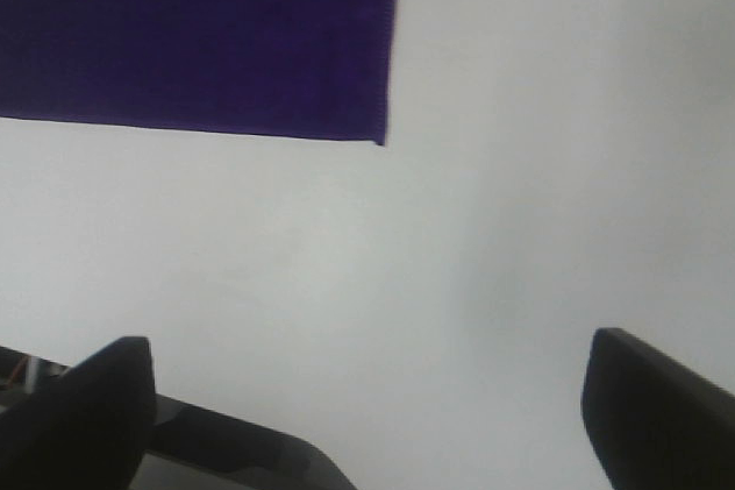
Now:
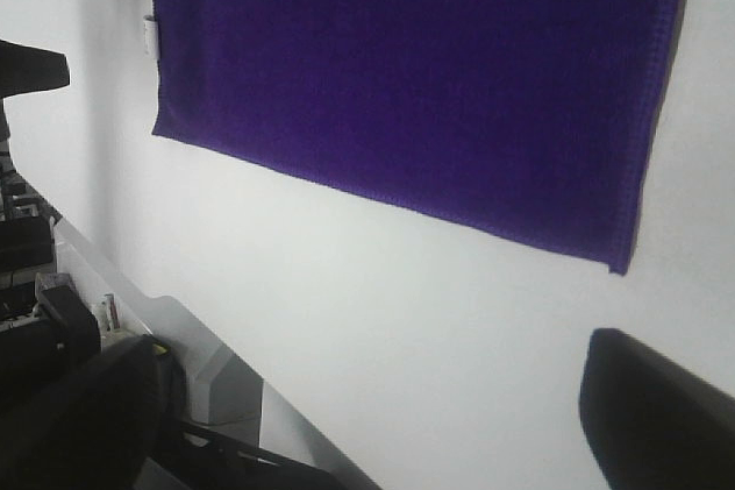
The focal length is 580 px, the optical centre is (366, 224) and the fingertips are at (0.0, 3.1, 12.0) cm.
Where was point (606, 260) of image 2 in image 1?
[373, 137]
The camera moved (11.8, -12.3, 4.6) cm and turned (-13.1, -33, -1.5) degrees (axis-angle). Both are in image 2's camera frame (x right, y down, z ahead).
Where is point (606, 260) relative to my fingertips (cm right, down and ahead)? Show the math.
Match in image 1: (373, 137)
Lens distortion: small
With the camera's turn undone = (373, 137) rotated by (13.1, 33, 1.5) degrees = (776, -40)
Disparity in y = -40 - 260 = -300 px
Pixels from centre = -40 - 224 = -264 px
Depth = (focal length * move down - pixels from centre * move ahead) / disparity = (580 * (-12.3) - (-264) * 4.6) / (-300) = (-7134 - (-1214.4)) / (-300) = -5919.6 / (-300) = 19.7 cm
Right of the camera = (x - centre x) * depth / focal length = (606 - 366) * 19.7 / 580 = 8.2 cm
Down from the camera = (y - centre y) * depth / focal length = (260 - 224) * 19.7 / 580 = 1.2 cm
From the fingertips = (right, down, depth) - fingertips = (8.2, 1.2, 19.7) - (0.0, 3.1, 12.0) = (8.2, -1.9, 7.7) cm
Between the fingers? no
